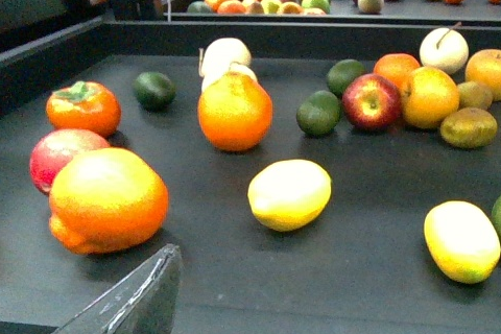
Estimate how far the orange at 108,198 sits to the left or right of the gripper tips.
Left by 18.4 centimeters
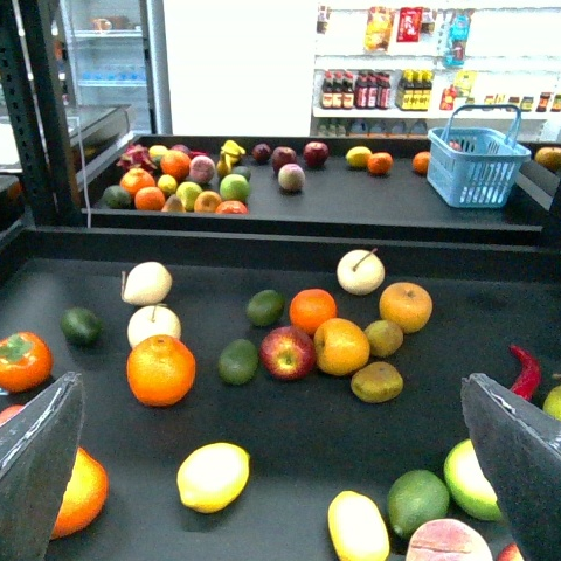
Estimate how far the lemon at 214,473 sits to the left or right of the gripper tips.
Left by 2.7 centimeters
